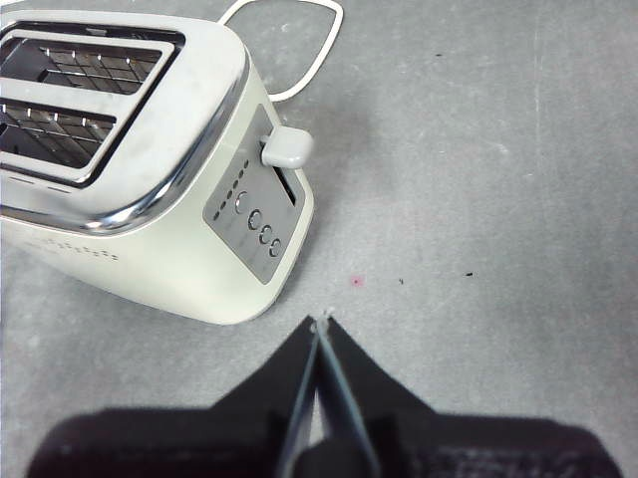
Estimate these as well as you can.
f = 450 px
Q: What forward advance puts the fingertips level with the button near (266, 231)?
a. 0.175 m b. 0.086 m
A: a.
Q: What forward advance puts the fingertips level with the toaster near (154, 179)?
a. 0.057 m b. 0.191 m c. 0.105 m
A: c.
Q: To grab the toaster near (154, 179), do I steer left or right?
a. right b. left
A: b.
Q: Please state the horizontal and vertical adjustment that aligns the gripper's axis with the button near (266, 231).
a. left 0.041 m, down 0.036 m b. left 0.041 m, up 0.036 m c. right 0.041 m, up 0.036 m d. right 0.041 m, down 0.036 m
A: a.
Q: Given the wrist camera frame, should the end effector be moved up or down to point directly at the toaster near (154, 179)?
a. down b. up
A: b.
